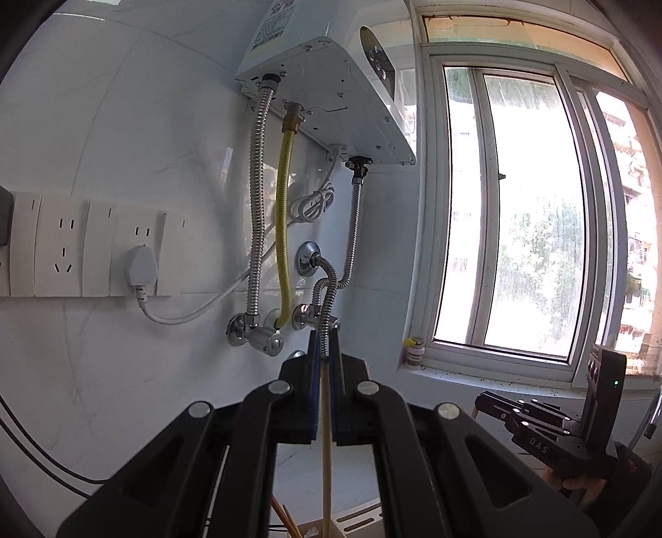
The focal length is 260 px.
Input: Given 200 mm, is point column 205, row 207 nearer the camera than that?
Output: nope
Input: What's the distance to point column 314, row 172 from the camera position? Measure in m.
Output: 0.439 m
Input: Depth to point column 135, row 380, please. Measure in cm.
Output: 21.1 cm
